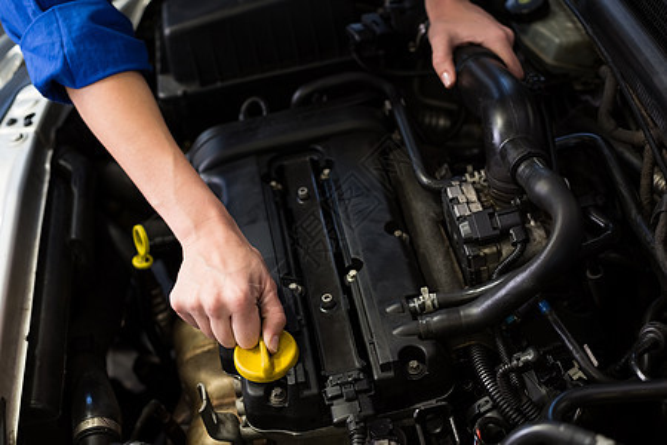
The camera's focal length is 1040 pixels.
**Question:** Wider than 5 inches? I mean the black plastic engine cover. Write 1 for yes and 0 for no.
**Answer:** 1

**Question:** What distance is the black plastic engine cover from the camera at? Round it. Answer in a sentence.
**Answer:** By my estimate, the black plastic engine cover is 49 inches from the camera.

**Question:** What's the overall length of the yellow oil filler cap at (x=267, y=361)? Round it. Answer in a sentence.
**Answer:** The span of the yellow oil filler cap at (x=267, y=361) along its longest direction is 3 inches.

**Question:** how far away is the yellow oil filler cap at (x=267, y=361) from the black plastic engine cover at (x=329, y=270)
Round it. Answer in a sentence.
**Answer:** The distance separating the black plastic engine cover at (x=329, y=270) and the yellow oil filler cap at (x=267, y=361) is roughly 7 inches.

